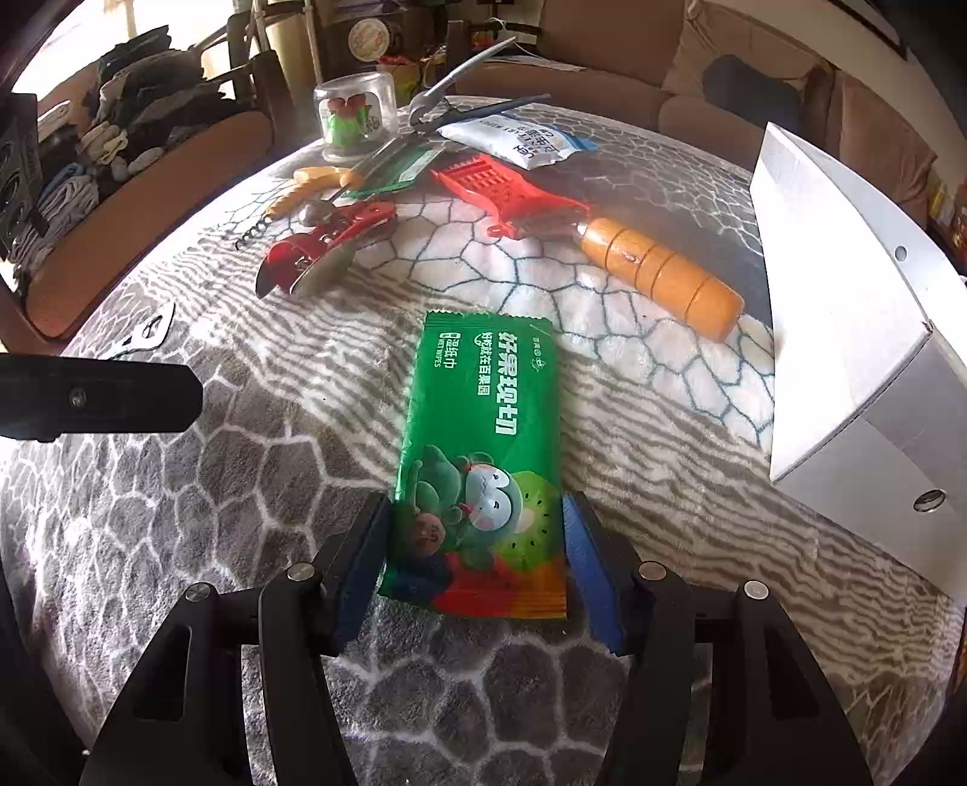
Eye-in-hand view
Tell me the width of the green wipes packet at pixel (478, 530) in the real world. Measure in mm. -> Approximately 54 millimetres.
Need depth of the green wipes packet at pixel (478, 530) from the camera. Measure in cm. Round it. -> About 11 centimetres from the camera.
